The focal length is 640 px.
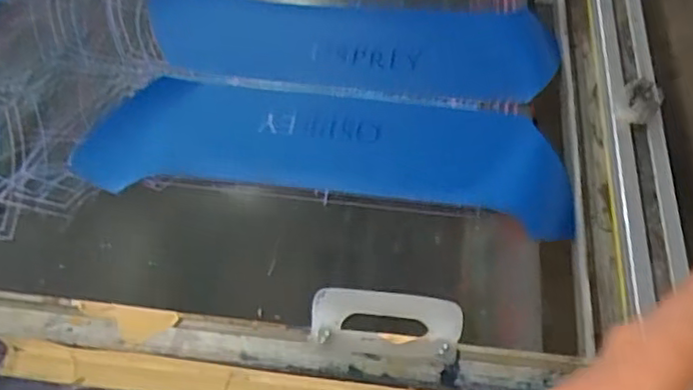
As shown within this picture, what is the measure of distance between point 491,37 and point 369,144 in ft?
0.688

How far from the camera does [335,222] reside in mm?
616

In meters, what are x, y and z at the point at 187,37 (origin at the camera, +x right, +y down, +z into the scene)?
(-0.172, -0.171, 0.695)

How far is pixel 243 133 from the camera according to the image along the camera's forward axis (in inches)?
25.55

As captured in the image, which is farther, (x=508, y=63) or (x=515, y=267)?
(x=508, y=63)

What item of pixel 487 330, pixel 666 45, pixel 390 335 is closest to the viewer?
pixel 390 335

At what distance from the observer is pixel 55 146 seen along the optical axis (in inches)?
24.93

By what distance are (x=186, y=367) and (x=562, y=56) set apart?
20.78 inches

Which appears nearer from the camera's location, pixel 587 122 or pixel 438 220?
pixel 438 220

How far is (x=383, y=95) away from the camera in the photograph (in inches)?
27.07

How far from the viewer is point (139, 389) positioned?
20.58 inches

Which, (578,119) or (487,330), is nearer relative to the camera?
(487,330)

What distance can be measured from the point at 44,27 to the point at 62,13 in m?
0.025

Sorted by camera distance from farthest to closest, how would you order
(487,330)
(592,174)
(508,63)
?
(508,63) > (592,174) > (487,330)

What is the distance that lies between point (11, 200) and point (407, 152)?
38.3 centimetres

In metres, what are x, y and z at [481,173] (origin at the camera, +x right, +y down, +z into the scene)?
(0.134, -0.021, 0.640)

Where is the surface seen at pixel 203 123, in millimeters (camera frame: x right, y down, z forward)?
(-146, -73, 655)

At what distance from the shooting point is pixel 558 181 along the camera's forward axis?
2.099ft

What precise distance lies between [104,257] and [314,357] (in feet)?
0.739

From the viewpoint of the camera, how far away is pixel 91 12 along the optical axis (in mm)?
725

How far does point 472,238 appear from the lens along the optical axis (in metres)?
0.615

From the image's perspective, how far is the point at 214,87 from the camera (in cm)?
68.3

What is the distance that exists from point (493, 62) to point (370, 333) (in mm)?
378
